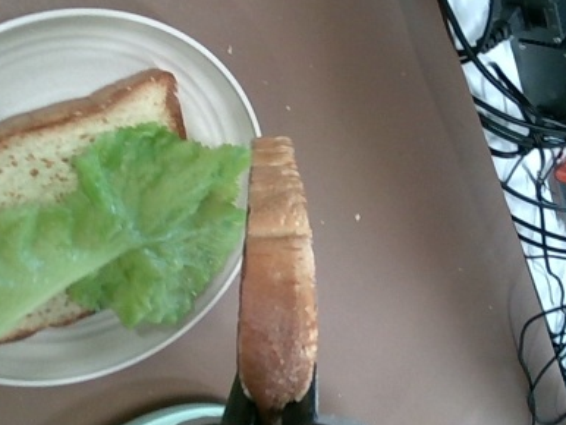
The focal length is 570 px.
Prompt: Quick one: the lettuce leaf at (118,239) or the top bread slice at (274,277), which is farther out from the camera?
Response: lettuce leaf

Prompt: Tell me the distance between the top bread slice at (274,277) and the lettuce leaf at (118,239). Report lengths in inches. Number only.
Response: 5.8

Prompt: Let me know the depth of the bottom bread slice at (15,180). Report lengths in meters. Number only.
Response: 0.260

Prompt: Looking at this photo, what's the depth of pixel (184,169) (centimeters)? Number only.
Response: 29.3

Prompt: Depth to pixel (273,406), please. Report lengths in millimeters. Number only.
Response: 140

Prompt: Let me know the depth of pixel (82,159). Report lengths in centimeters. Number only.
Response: 27.3

